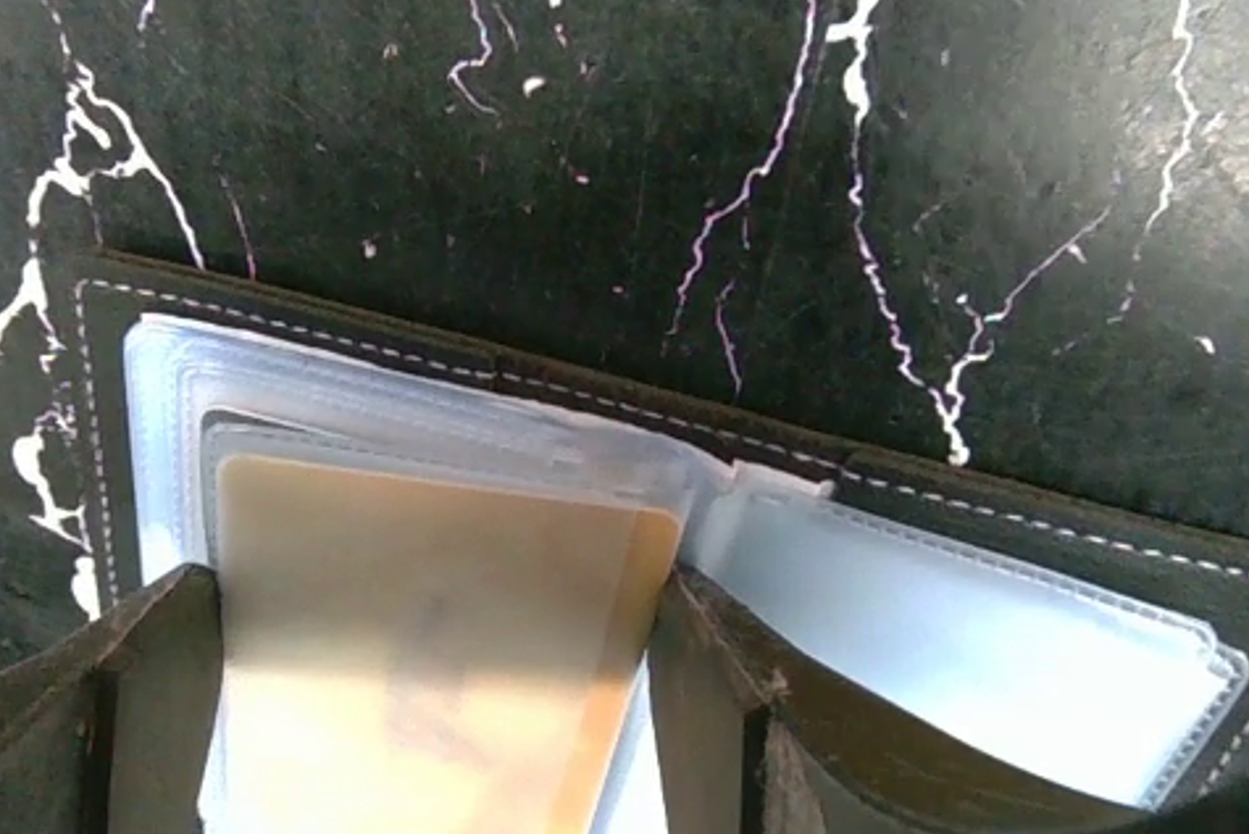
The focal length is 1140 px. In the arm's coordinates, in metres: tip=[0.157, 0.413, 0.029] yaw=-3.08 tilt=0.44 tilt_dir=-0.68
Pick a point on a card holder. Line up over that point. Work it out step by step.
Card holder: at (1113, 643)
Going straight down, the gripper lands at: (431, 591)
Offset right in the picture ≈ 0.083 m
Offset up in the picture ≈ 0.004 m
Picture right, in the arm's axes = (cos(yaw), sin(yaw)) = (cos(-3.08), sin(-3.08)) = (-0.998, -0.062)
Picture up, in the arm's axes = (-sin(yaw), cos(yaw)) = (0.062, -0.998)
Move = offset right * picture right + offset up * picture up = 0.083 * (-0.998, -0.062) + 0.004 * (0.062, -0.998) = (-0.083, -0.009) m
Target = tip + move = (0.157, 0.413) + (-0.083, -0.009) = (0.074, 0.404) m
Distance to move = sqrt((-0.083)^2 + (-0.009)^2) = 0.083 m
Lined up before the move (within 0.02 m)? 0.083 >= 0.02, so no
